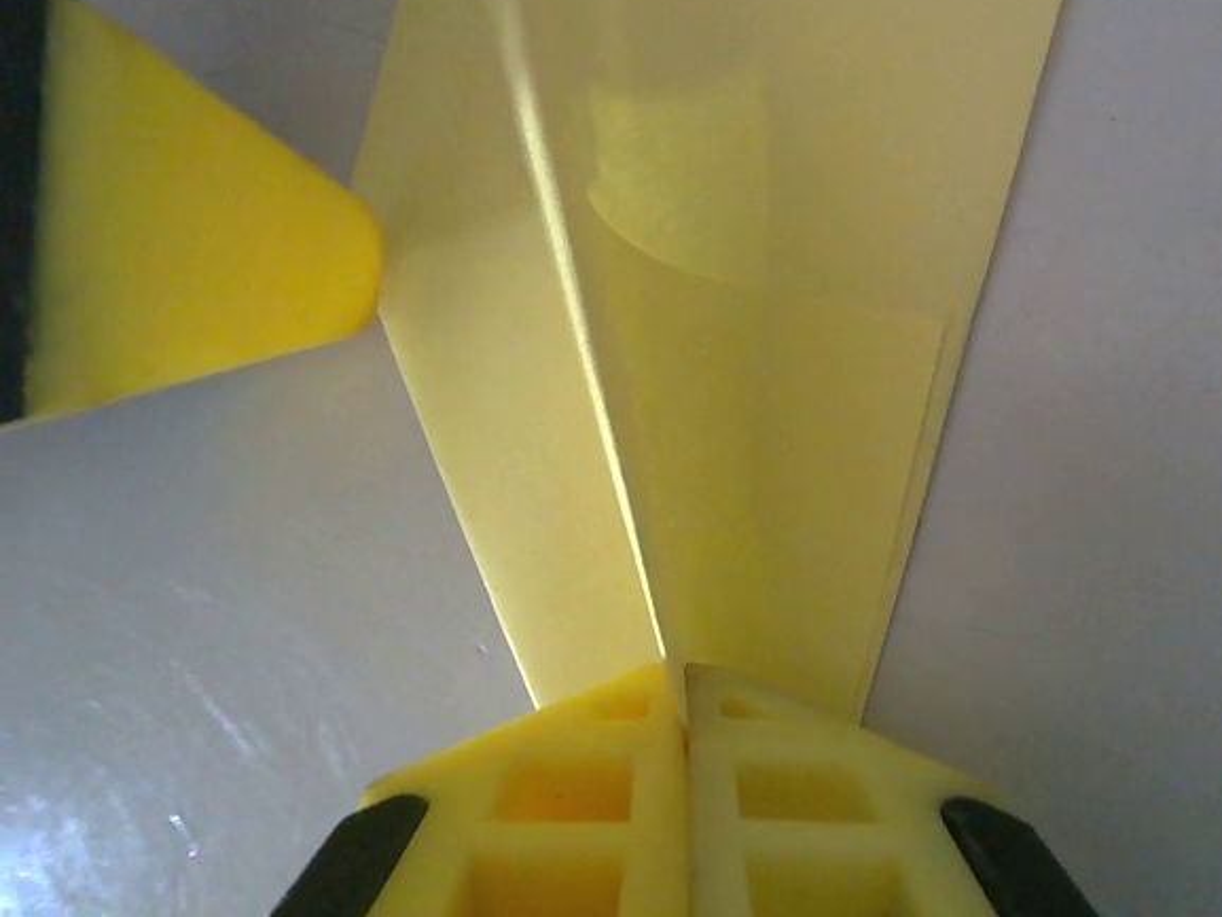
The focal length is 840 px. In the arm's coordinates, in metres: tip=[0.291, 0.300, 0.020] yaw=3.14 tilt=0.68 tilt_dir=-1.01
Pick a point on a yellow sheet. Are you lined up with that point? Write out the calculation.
Yellow sheet: pixel (765, 100)
Going straight down, the gripper lands at: (714, 689)
Offset right in the picture ~ 0.007 m
Offset up in the picture ~ 0.073 m
Picture right, in the arm's axes = (cos(yaw), sin(yaw)) = (cos(3.14), sin(3.14)) = (-1.000, 0.002)
Picture up, in the arm's axes = (-sin(yaw), cos(yaw)) = (-0.002, -1.000)
Move = offset right * picture right + offset up * picture up = 0.007 * (-1.000, 0.002) + 0.073 * (-0.002, -1.000) = (-0.007, -0.073) m
Target = tip + move = (0.291, 0.300) + (-0.007, -0.073) = (0.284, 0.227) m
Distance to move = sqrt((-0.007)**2 + (-0.073)**2) = 0.073 m
Lined up (within 0.02 m)? 0.073 >= 0.02, so no
